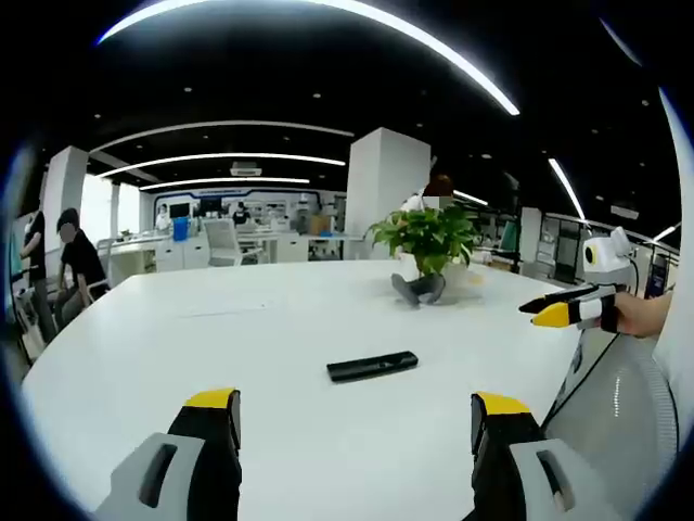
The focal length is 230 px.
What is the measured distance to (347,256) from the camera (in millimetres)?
3381

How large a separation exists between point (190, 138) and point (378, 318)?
4.400 m

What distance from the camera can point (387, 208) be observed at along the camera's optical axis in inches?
118.06

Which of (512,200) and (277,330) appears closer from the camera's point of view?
(277,330)

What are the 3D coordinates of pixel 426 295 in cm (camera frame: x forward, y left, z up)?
(68.2, -20.7, -4.7)

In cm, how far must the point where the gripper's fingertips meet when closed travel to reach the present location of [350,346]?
30.5

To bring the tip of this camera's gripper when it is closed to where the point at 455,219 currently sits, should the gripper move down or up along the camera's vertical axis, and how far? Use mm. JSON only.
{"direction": "up", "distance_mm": 244}

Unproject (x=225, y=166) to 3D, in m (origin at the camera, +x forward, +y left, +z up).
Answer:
(4.292, 3.196, 2.709)

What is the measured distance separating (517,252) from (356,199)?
255.7 centimetres

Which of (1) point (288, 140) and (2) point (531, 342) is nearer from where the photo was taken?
(2) point (531, 342)

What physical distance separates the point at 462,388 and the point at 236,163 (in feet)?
19.437

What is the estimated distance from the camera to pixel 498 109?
168.6 centimetres

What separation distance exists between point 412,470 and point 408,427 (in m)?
0.065

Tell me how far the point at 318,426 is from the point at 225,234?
2000 millimetres

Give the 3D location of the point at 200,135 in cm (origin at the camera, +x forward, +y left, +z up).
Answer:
(257.2, 267.8, 244.4)

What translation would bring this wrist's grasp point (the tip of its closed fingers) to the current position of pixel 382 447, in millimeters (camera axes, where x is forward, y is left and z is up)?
(78, -28, -133)

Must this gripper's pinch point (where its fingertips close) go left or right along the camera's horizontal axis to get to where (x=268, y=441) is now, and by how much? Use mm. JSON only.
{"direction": "left", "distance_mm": 98}

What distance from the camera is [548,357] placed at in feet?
1.148

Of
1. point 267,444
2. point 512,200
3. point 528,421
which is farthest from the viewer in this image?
point 512,200

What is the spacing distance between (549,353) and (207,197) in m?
6.070

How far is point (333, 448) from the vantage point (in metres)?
0.198

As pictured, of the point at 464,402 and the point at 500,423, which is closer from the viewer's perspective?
the point at 500,423

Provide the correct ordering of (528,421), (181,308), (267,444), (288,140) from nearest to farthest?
(528,421), (267,444), (181,308), (288,140)

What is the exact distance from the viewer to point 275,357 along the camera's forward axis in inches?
14.15

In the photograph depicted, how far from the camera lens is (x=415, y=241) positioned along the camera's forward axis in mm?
694

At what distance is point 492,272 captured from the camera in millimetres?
1253

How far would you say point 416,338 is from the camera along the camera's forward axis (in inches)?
18.21
